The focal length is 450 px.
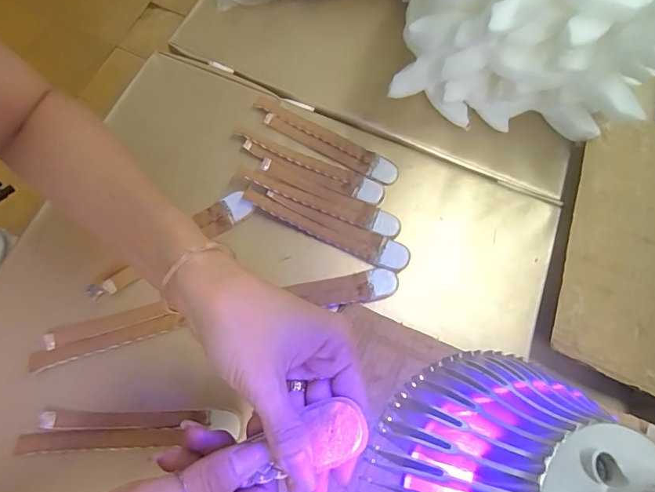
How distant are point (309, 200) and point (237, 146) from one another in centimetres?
9.0

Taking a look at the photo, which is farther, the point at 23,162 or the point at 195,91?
the point at 195,91

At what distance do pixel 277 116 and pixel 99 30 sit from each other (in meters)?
1.163

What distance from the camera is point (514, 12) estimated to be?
1.110ft

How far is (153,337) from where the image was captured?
14.20 inches

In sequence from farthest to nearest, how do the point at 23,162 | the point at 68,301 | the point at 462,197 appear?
1. the point at 462,197
2. the point at 68,301
3. the point at 23,162

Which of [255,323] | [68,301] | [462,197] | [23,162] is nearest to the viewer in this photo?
[255,323]

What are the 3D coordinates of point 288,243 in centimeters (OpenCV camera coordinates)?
(-3.5, -0.3, 40.2)

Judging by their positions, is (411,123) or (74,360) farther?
(411,123)

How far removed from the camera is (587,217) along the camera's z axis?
1.387ft

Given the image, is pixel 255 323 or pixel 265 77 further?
pixel 265 77

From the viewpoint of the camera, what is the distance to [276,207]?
0.406m

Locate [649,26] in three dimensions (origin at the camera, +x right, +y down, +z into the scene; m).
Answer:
(0.254, -0.174, 0.351)

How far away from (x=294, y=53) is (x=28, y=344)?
1.209 ft

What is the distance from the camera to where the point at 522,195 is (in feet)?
1.473

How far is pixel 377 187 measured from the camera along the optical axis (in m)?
0.429

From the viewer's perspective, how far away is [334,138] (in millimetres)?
435

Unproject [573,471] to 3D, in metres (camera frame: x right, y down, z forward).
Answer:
(0.051, 0.047, 0.096)

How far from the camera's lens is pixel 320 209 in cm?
41.2

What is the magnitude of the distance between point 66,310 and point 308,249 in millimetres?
201

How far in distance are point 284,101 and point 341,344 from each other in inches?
11.52

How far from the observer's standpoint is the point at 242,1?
48.5 cm

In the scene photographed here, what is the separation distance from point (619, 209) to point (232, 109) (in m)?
0.382
